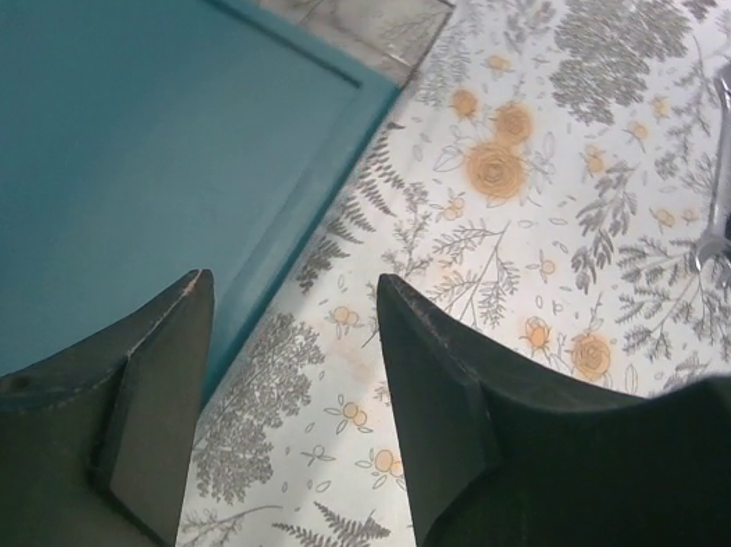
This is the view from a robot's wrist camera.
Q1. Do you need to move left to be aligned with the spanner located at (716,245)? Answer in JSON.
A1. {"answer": false}

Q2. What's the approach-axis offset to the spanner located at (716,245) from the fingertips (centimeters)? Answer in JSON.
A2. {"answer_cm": 15.5}

